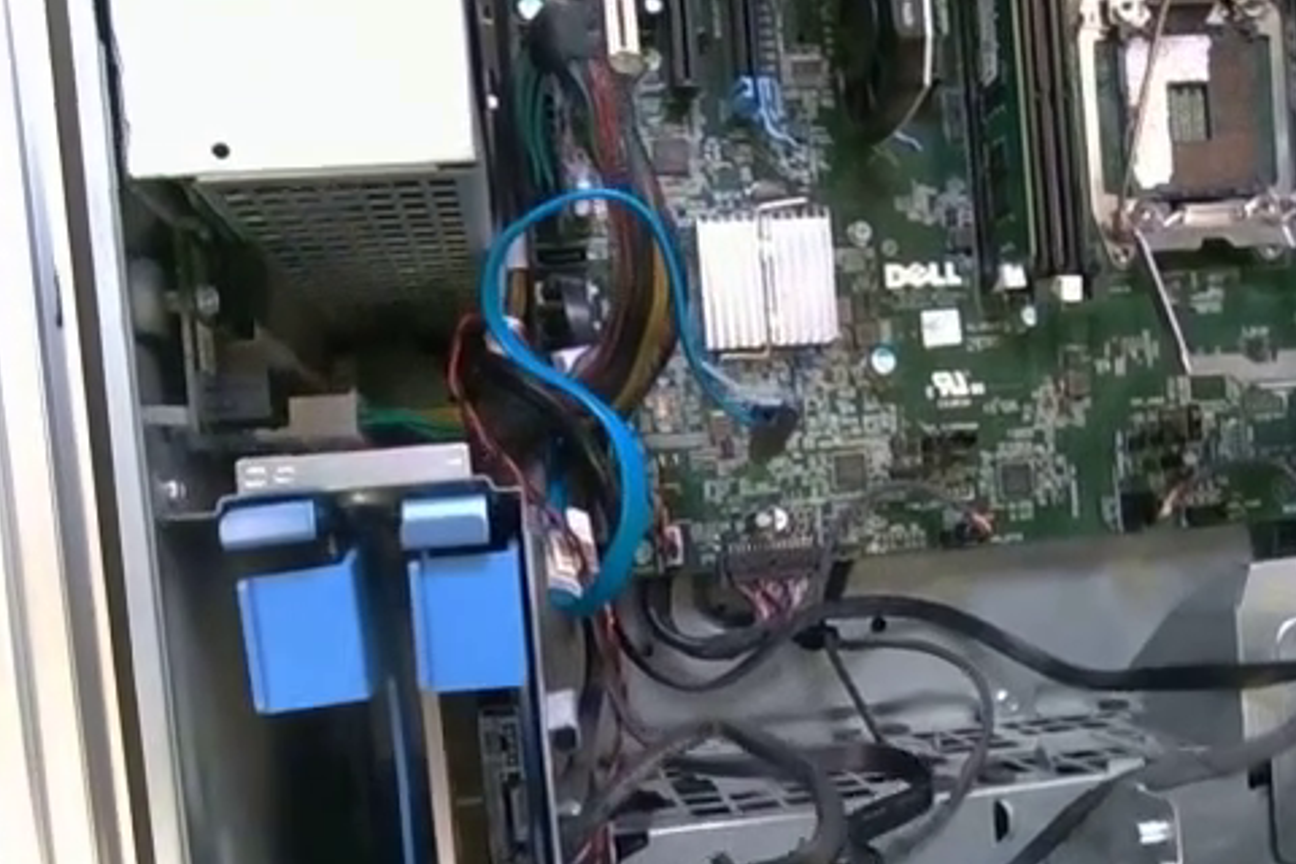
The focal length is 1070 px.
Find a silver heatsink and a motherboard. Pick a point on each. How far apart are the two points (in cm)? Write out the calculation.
Silver heatsink: at (770, 292), depth ≈ 34.1 cm
Motherboard: at (1075, 292), depth ≈ 34.1 cm
Difference in the image plane ≈ 9.8 cm
Depth difference = 34.1 - 34.1 = 0.0 cm
Straight-line distance = √(difference in the image plane² + depth difference²) = √(9.8² + 0.0²) = 9.8 cm
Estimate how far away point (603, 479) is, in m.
0.274
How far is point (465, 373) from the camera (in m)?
0.261
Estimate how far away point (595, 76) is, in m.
0.271
